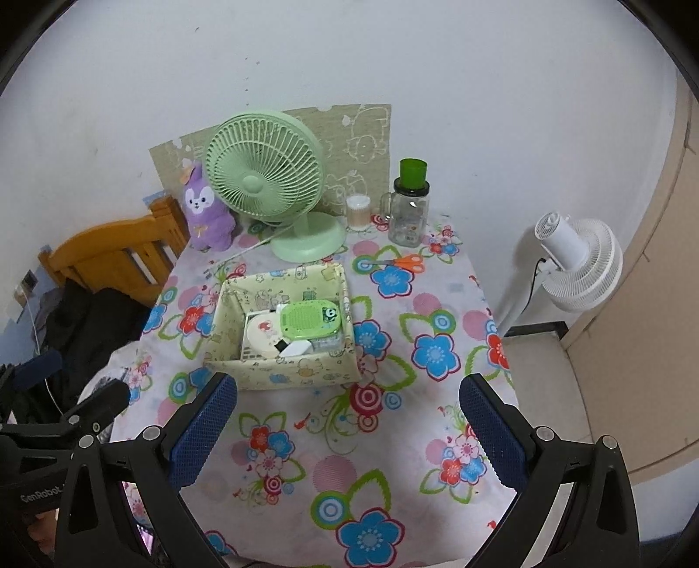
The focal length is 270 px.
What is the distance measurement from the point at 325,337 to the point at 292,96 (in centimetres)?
48.9

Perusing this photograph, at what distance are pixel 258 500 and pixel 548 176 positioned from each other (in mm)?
967

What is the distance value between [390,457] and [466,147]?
25.64 inches

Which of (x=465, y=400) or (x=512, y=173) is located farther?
(x=512, y=173)

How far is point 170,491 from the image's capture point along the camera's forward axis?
39mm

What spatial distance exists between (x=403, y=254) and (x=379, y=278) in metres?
0.09

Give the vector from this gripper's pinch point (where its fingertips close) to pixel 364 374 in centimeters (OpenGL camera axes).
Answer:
(2.4, -7.7, -26.7)

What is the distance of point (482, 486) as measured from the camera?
26.8 centimetres

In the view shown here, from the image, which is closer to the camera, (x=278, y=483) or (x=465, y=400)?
(x=465, y=400)

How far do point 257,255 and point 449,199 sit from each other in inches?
19.85

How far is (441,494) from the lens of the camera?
0.888 ft

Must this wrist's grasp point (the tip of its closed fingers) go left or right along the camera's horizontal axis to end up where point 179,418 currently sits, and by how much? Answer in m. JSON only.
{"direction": "left", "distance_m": 0.056}

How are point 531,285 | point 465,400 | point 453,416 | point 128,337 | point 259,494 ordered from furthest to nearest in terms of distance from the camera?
point 128,337
point 531,285
point 453,416
point 259,494
point 465,400

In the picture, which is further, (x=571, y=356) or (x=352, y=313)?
(x=571, y=356)

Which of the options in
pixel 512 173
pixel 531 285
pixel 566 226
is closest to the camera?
pixel 566 226

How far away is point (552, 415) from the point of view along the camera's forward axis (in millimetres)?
925

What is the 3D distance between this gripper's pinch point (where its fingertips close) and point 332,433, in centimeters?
26.0

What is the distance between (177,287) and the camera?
0.54 m

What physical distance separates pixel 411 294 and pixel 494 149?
435 mm

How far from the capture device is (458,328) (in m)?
0.44

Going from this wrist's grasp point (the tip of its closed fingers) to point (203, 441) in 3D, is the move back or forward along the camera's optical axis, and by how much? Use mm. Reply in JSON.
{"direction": "back", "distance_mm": 59}

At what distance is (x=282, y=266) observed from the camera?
1.837ft

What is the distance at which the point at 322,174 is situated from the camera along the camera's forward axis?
0.39 m

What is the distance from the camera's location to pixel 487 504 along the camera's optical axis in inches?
9.78

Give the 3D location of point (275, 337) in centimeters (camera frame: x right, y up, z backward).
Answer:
(-10.9, -5.8, -39.0)

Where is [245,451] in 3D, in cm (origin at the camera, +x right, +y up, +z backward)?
(-14.8, -22.0, -32.4)

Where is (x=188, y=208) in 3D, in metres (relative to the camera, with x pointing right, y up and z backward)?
(-0.386, 0.220, -0.544)
